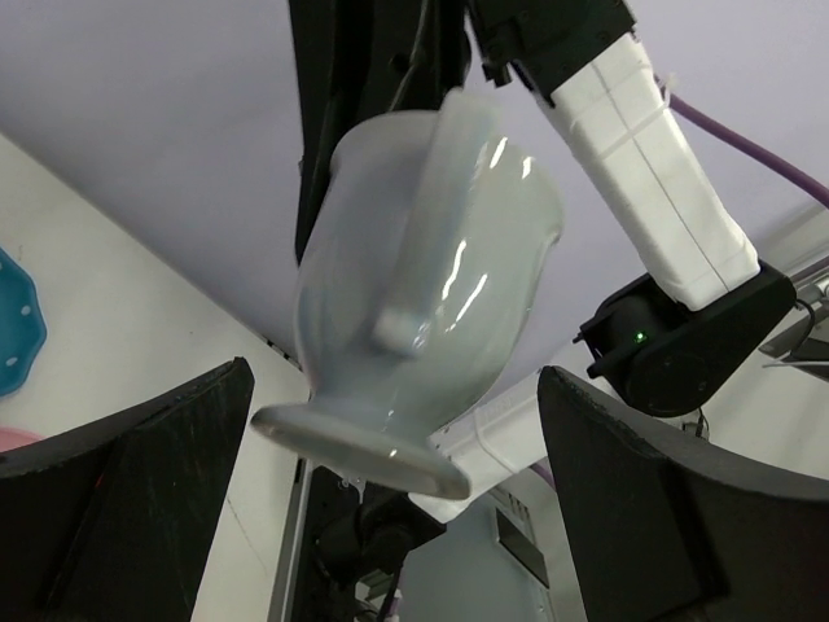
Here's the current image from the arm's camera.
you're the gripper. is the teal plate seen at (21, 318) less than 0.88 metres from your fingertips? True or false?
True
